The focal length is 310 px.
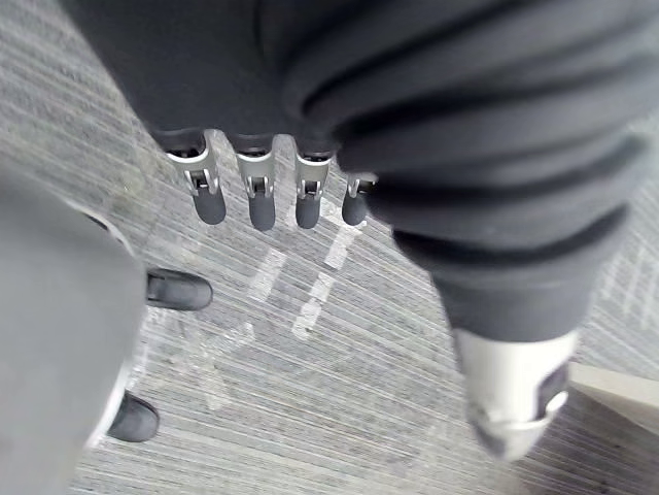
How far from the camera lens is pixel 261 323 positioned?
591 millimetres

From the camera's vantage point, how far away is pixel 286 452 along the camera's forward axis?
24.47 inches

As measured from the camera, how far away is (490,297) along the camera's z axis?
6.6 centimetres

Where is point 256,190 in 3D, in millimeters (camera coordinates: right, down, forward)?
(-44, -35, 165)

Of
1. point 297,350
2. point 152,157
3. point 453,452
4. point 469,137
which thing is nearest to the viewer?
point 469,137

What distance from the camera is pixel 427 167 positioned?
0.057 meters

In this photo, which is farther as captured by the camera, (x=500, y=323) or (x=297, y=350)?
(x=297, y=350)

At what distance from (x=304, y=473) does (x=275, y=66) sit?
751mm

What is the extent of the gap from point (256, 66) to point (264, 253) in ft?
1.756

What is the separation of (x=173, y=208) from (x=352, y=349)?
431 mm

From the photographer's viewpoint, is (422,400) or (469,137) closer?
(469,137)

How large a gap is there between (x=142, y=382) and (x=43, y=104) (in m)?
0.460

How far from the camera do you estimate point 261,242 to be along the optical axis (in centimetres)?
57.9

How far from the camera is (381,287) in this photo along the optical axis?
666 mm

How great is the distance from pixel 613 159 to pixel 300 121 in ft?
0.197

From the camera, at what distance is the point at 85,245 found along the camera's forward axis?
3.25 inches

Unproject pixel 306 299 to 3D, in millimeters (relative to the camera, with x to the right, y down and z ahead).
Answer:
(-66, 85, 616)

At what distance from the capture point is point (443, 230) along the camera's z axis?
6.2cm

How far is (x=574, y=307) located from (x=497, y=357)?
0.020 metres

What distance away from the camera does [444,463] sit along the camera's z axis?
748 mm

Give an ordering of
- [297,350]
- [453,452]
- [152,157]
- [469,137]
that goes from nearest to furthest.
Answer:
[469,137] < [152,157] < [297,350] < [453,452]

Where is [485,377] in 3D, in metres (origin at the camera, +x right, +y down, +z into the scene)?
(0.037, 0.031, 0.080)

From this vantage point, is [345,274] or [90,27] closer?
[90,27]
